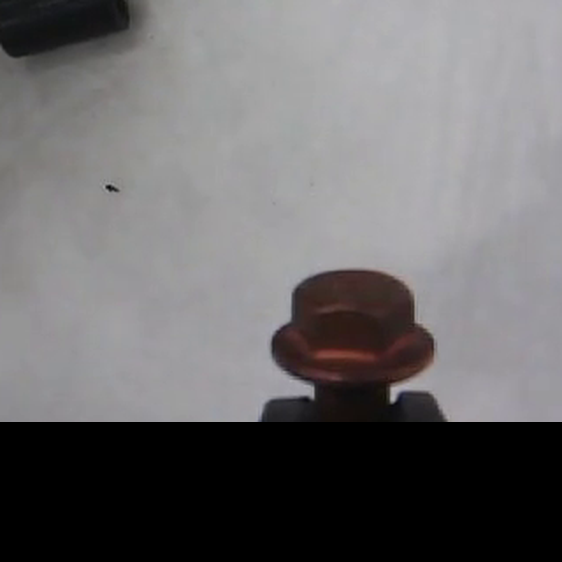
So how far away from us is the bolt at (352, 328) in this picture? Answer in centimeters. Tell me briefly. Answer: Maybe 9.1 cm.
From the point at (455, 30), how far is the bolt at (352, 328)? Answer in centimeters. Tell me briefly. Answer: Just about 17.1 cm.
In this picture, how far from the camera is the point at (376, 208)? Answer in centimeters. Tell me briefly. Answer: Roughly 23.9 cm from the viewpoint.
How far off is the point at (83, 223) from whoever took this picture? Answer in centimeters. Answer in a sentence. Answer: The depth is 24.5 cm.
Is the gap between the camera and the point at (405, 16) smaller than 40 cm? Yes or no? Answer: yes
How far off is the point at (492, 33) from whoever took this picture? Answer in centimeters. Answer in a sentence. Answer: That's 24.2 cm.
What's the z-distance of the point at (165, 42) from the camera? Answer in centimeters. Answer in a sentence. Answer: I'd say 25.0 cm.
